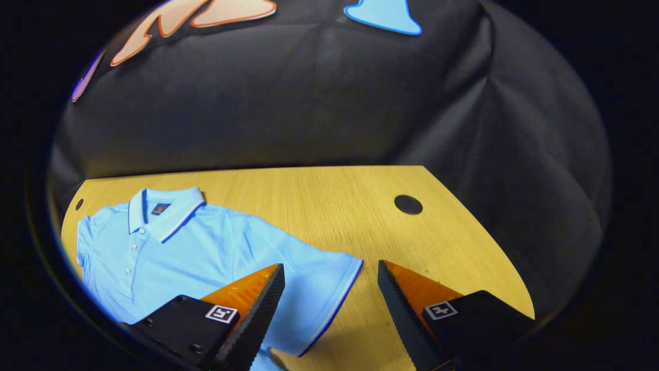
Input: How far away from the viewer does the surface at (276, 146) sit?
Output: About 0.325 m
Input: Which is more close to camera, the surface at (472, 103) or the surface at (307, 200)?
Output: The surface at (307, 200)
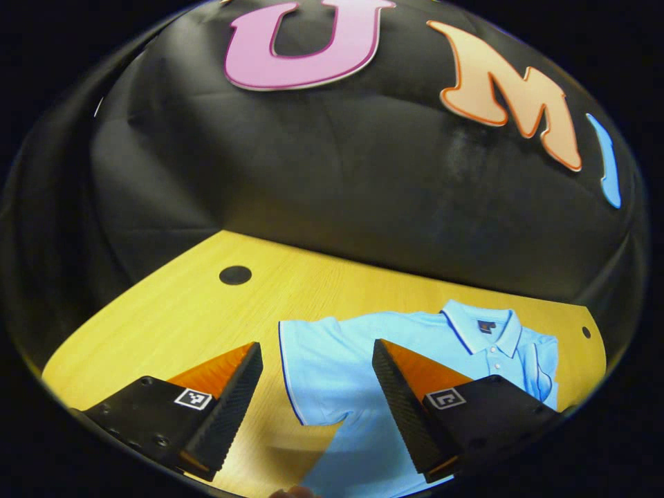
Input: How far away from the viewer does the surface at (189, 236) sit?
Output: About 0.419 m
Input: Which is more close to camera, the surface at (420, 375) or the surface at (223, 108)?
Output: The surface at (420, 375)
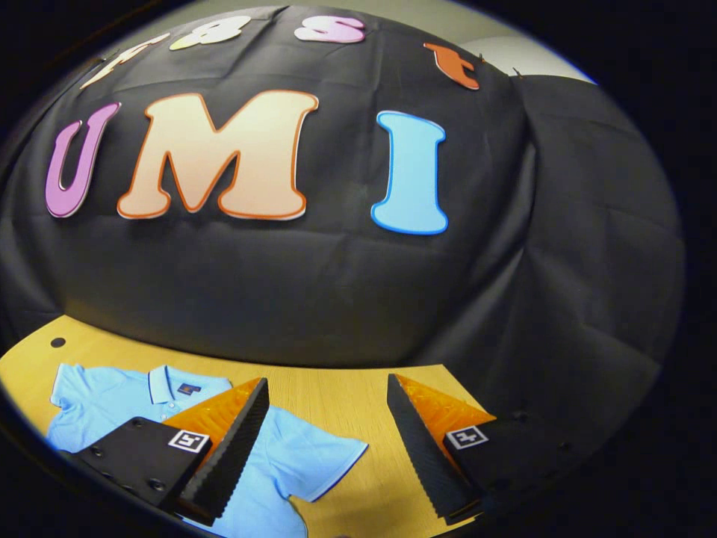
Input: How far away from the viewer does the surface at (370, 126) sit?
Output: About 0.386 m
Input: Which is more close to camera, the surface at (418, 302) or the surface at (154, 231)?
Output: The surface at (154, 231)
